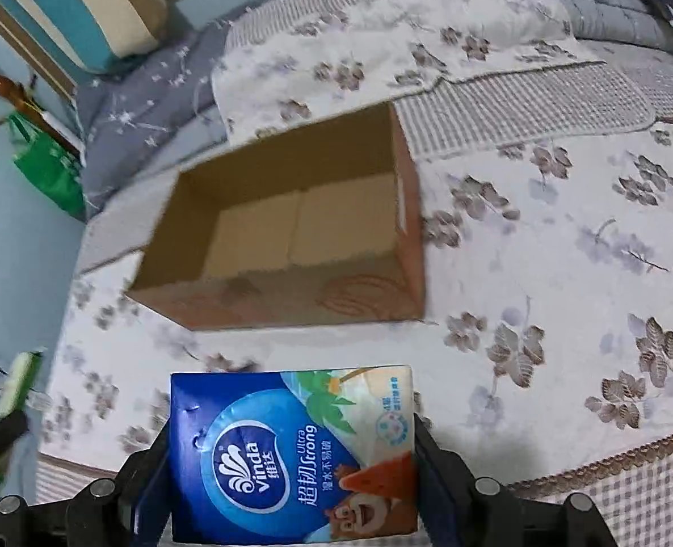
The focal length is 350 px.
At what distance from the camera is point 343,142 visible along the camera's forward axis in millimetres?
425

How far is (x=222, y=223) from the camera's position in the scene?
54.7 centimetres

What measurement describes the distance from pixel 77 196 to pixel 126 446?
1.039 m

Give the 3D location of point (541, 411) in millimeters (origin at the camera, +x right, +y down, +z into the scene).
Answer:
(191, 115, 260)

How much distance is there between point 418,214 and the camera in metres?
0.393

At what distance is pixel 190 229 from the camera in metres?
0.490

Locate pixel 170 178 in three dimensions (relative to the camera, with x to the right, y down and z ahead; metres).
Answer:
(-0.378, -0.236, 0.733)

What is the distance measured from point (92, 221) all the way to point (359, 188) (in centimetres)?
76.0

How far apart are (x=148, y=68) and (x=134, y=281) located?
0.831 metres

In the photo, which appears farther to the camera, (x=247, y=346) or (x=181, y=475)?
(x=247, y=346)

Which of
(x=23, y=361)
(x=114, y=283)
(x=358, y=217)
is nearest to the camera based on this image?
(x=23, y=361)

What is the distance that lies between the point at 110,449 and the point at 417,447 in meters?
0.525

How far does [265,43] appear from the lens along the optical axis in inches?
25.67

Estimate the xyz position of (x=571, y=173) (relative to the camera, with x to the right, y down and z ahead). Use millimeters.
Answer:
(309, -142, 368)

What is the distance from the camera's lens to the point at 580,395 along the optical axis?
0.824 ft

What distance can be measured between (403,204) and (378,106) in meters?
0.157

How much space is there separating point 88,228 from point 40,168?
447mm

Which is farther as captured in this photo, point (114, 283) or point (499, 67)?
point (114, 283)

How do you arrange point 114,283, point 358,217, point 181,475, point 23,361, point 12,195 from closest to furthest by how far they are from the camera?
point 181,475, point 23,361, point 358,217, point 114,283, point 12,195

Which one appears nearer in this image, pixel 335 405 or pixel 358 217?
pixel 335 405

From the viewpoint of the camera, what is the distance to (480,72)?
1.722ft

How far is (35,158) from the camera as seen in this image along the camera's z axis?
826 mm

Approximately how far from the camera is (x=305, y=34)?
0.617m
